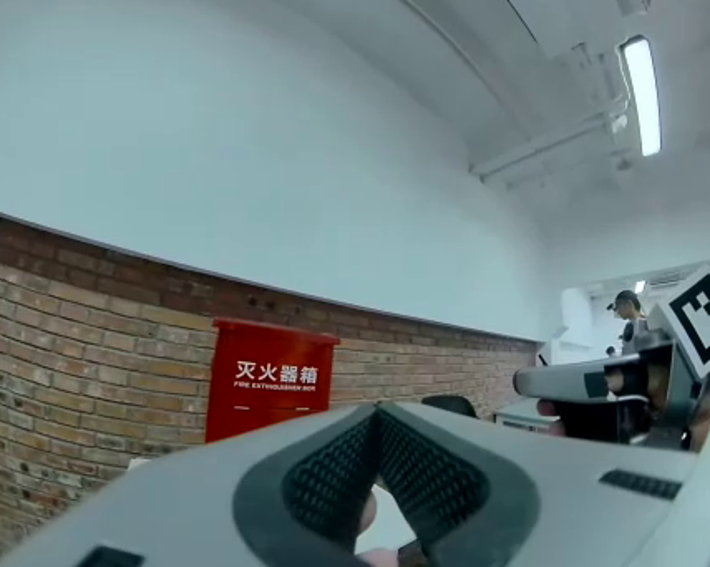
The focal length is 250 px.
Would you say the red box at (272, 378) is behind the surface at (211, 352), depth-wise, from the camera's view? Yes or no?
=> No.
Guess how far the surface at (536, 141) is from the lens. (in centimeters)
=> Its depth is about 147.3 cm.
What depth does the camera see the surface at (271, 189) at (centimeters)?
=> 92.8 cm or so.
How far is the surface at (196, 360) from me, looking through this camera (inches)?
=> 32.4 in, roughly.
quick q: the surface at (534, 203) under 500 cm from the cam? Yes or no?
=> Yes.
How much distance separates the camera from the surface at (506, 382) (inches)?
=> Depth: 82.1 in.
